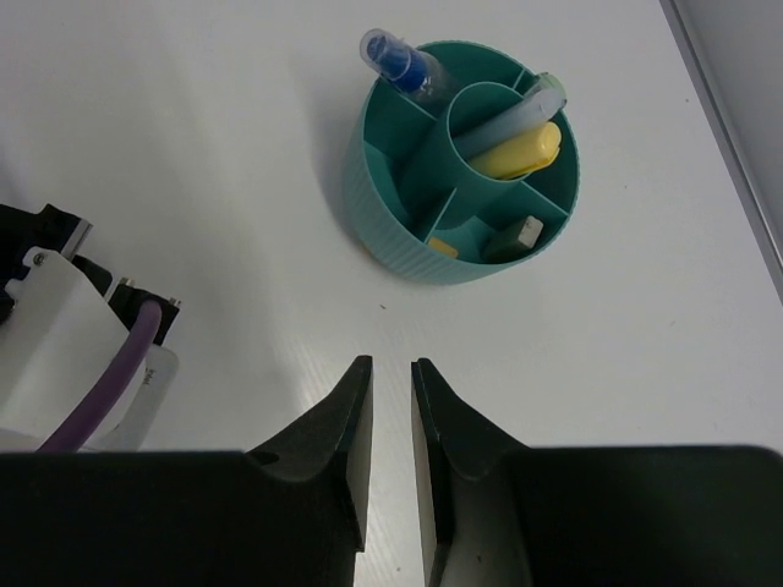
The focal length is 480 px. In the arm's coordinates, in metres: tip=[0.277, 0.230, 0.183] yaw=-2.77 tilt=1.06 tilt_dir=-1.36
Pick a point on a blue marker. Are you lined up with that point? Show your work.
Blue marker: pixel (393, 58)
Spot straight below the gripper: (313, 379)
Gap right in the picture ≈ 0.022 m
Gap up in the picture ≈ 0.165 m
Picture right, in the arm's axes = (cos(yaw), sin(yaw)) = (cos(-2.77), sin(-2.77)) = (-0.932, -0.363)
Picture up, in the arm's axes = (-sin(yaw), cos(yaw)) = (0.363, -0.932)
Move = gap right × picture right + gap up × picture up = 0.022 × (-0.932, -0.363) + 0.165 × (0.363, -0.932) = (0.039, -0.162) m
Goal = tip + move = (0.277, 0.230) + (0.039, -0.162) = (0.316, 0.068) m
Length of the move = √(0.039² + (-0.162)²) = 0.167 m
Lined up (within 0.02 m)? 0.167 ≥ 0.02, so no
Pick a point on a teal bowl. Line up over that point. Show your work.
Teal bowl: pixel (384, 226)
Spot straight below the gripper: (313, 379)
Gap right in the picture ≈ 0.032 m
Gap up in the picture ≈ 0.090 m
Picture right, in the arm's axes = (cos(yaw), sin(yaw)) = (cos(-2.77), sin(-2.77)) = (-0.932, -0.363)
Picture up, in the arm's axes = (-sin(yaw), cos(yaw)) = (0.363, -0.932)
Move = gap right × picture right + gap up × picture up = 0.032 × (-0.932, -0.363) + 0.090 × (0.363, -0.932) = (0.003, -0.095) m
Goal = tip + move = (0.277, 0.230) + (0.003, -0.095) = (0.280, 0.135) m
Length of the move = √(0.003² + (-0.095)²) = 0.095 m
Lined up to begin with (within 0.02 m)? 0.095 ≥ 0.02, so no
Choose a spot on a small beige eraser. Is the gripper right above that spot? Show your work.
Small beige eraser: pixel (530, 229)
Spot straight below the gripper: (313, 379)
Gap right in the picture ≈ 0.129 m
Gap up in the picture ≈ 0.097 m
Picture right, in the arm's axes = (cos(yaw), sin(yaw)) = (cos(-2.77), sin(-2.77)) = (-0.932, -0.363)
Picture up, in the arm's axes = (-sin(yaw), cos(yaw)) = (0.363, -0.932)
Move = gap right × picture right + gap up × picture up = 0.129 × (-0.932, -0.363) + 0.097 × (0.363, -0.932) = (-0.085, -0.137) m
Goal = tip + move = (0.277, 0.230) + (-0.085, -0.137) = (0.192, 0.093) m
Length of the move = √((-0.085)² + (-0.137)²) = 0.161 m
Lined up (within 0.02 m)? 0.161 ≥ 0.02, so no
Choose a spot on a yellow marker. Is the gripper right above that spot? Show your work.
Yellow marker: pixel (519, 149)
Spot straight below the gripper: (313, 379)
Gap right in the picture ≈ 0.096 m
Gap up in the picture ≈ 0.125 m
Picture right, in the arm's axes = (cos(yaw), sin(yaw)) = (cos(-2.77), sin(-2.77)) = (-0.932, -0.363)
Picture up, in the arm's axes = (-sin(yaw), cos(yaw)) = (0.363, -0.932)
Move = gap right × picture right + gap up × picture up = 0.096 × (-0.932, -0.363) + 0.125 × (0.363, -0.932) = (-0.044, -0.151) m
Goal = tip + move = (0.277, 0.230) + (-0.044, -0.151) = (0.233, 0.079) m
Length of the move = √((-0.044)² + (-0.151)²) = 0.157 m
Lined up (within 0.02 m)? 0.157 ≥ 0.02, so no
